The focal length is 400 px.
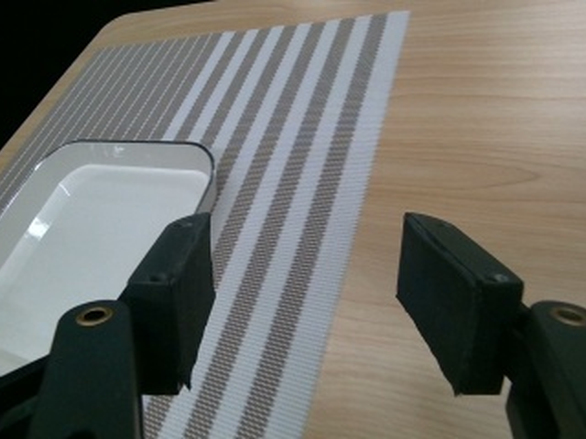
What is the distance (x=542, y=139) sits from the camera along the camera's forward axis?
0.191 metres

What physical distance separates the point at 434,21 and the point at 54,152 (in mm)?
279

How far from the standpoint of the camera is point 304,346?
16.9 cm

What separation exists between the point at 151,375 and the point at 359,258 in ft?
0.411

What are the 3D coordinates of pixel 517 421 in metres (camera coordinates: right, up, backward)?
(0.038, -0.034, -0.068)

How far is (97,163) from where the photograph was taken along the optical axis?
28.2 cm

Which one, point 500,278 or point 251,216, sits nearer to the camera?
point 500,278

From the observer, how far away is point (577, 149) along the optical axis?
0.184 meters

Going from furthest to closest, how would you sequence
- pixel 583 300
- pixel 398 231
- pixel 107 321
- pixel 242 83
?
pixel 242 83
pixel 398 231
pixel 583 300
pixel 107 321

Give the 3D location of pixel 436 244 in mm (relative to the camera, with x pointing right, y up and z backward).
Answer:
(30, -5, -85)

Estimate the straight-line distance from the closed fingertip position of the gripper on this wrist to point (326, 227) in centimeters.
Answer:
8.6

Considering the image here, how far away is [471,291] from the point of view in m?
0.072

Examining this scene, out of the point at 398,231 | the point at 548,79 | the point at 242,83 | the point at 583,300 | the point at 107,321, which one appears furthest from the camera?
the point at 242,83

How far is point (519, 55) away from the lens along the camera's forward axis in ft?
0.737

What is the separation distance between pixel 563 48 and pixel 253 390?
0.235 meters

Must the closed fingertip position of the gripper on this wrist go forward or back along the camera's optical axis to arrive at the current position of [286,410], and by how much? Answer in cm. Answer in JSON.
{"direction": "forward", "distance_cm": 4.4}

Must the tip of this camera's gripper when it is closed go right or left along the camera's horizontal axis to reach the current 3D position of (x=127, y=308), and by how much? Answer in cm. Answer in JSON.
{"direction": "left", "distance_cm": 3.2}

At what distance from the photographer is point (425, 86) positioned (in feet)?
0.760

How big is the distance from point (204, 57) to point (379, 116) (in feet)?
0.552

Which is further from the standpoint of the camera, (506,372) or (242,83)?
(242,83)

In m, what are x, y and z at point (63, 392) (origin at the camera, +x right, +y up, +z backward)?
(-0.030, -0.023, -0.050)

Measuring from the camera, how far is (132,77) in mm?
336

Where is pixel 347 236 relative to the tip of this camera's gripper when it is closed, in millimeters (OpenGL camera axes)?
(22, -2, -80)

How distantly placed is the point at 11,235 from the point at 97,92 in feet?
0.486

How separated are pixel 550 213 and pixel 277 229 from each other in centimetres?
12.1

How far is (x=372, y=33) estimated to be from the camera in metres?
0.272

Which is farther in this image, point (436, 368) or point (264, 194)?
point (264, 194)
